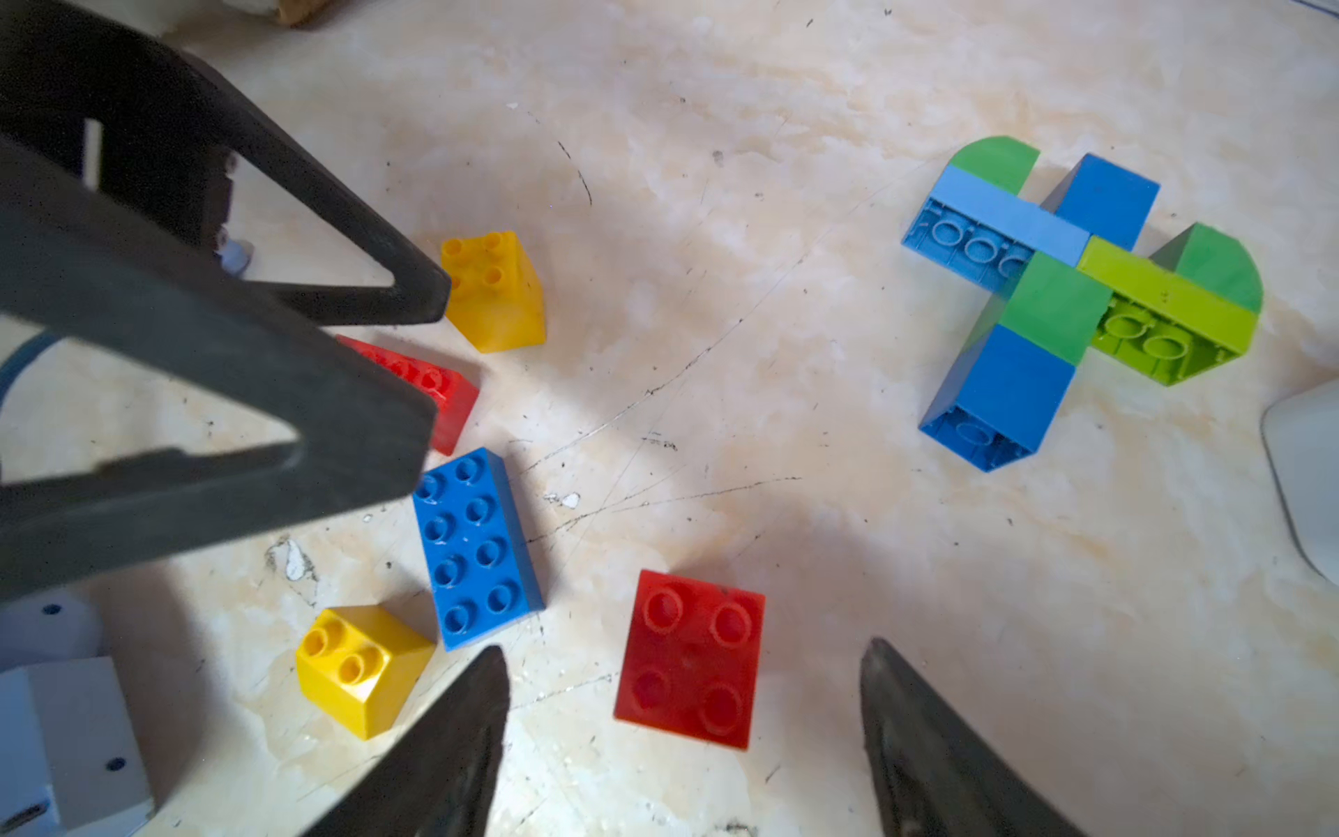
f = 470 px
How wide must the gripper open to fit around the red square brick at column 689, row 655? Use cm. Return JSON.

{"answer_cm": 3.1}

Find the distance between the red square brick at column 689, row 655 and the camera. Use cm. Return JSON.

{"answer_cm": 10.9}

